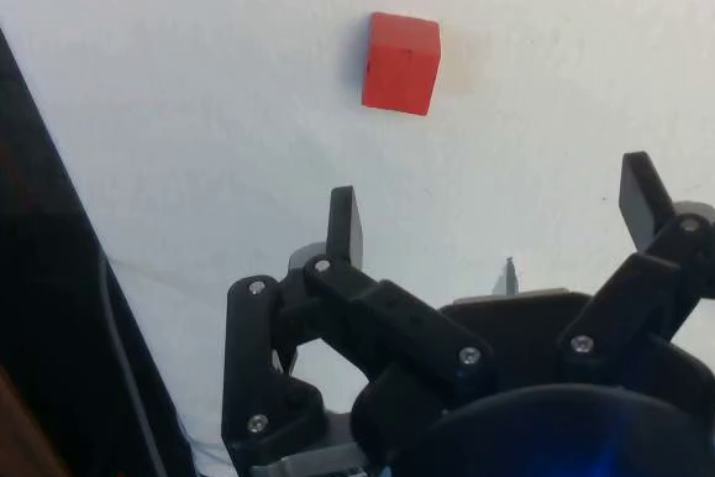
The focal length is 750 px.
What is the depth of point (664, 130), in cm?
61.0
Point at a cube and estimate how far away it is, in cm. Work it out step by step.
Pixel: (401, 62)
Edges: (393, 110), (407, 16)
Size in the image = √((407 − 393)² + (110 − 16)²) = 95 px
Actual size ≈ 6.7 cm
Depth = focal length × actual size / size in the image = 750 × 6.7 / 95 = 52.9 cm
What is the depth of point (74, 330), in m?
1.585
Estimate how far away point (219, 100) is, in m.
0.598
